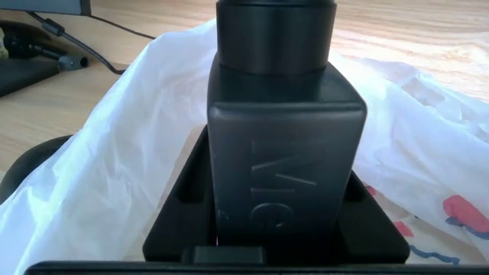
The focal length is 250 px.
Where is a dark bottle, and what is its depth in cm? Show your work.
Location: (287, 108)
Opposite edges: (208, 124), (363, 124)
Size in pixels = 363 − 208 = 155 px
Real size ≈ 3.5 cm
Distance = focal length × real size / size in pixels = 250 × 3.5 / 155 = 5.6 cm
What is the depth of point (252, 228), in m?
0.072
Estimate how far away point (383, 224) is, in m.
0.073
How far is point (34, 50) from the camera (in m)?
0.438
